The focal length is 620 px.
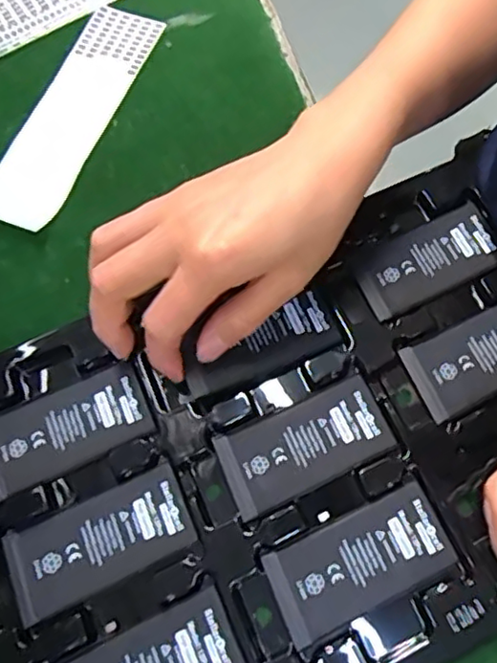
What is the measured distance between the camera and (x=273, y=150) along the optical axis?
0.31 metres

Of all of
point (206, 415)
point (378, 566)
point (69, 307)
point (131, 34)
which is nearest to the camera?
point (378, 566)

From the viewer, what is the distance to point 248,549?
0.30m

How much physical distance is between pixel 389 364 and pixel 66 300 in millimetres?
186

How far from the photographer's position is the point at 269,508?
31.0 centimetres

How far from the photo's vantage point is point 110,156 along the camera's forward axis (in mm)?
397

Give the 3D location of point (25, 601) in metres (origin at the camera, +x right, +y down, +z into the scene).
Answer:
(-0.102, 0.125, 0.309)

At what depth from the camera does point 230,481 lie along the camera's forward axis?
0.32 metres

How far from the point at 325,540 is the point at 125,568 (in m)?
0.10

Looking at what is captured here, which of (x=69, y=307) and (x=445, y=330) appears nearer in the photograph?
(x=445, y=330)

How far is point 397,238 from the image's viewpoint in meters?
0.35

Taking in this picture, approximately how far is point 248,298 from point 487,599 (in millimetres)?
177

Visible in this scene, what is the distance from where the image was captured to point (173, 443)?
0.33 m

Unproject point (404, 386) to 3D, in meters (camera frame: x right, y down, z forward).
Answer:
(0.084, 0.029, 0.323)

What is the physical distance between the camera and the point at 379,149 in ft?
0.99

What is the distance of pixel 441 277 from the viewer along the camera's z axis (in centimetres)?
33.9

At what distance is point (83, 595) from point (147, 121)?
276 mm

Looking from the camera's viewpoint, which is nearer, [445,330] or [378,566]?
[378,566]

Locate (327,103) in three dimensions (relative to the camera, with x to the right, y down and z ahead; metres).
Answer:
(0.043, -0.123, 0.323)

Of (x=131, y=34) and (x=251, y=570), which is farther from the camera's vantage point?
(x=131, y=34)

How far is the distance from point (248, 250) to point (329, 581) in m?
0.16

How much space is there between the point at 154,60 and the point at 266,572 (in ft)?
1.09

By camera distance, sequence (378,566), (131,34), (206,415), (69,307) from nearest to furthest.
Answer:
(378,566) → (206,415) → (69,307) → (131,34)
